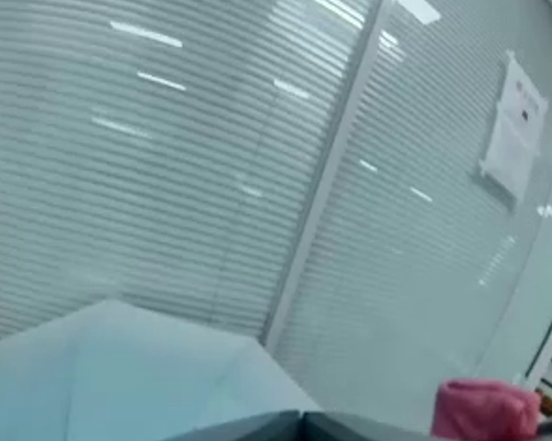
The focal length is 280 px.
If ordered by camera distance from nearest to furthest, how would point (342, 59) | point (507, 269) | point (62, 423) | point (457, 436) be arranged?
point (457, 436), point (62, 423), point (342, 59), point (507, 269)

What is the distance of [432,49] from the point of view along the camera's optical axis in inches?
30.52

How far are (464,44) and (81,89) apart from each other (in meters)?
1.14

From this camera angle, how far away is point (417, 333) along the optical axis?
3.159 feet

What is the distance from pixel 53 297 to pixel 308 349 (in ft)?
2.44

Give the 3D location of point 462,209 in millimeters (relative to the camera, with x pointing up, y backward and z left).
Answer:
(60, -922, -678)

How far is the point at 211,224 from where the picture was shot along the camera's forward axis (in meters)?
0.69

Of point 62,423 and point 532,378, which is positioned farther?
point 532,378

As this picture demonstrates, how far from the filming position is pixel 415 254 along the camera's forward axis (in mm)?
887

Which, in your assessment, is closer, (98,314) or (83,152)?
(98,314)

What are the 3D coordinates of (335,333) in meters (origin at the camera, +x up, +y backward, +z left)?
(-0.360, -0.845, -0.190)

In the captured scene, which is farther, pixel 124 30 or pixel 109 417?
pixel 124 30

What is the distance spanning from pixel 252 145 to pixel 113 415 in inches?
24.18

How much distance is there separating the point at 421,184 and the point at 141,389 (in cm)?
90.7

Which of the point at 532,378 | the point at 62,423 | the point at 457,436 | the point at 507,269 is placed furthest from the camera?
the point at 532,378

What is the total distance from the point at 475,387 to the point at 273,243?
610 mm

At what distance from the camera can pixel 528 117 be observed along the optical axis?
949mm

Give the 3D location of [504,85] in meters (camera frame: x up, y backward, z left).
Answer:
(0.560, -0.878, -0.858)

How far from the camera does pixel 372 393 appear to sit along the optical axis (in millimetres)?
952

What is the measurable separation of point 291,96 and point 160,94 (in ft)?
1.02

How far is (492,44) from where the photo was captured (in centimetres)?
84.1

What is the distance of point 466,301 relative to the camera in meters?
1.03

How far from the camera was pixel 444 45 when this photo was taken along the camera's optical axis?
0.78 m
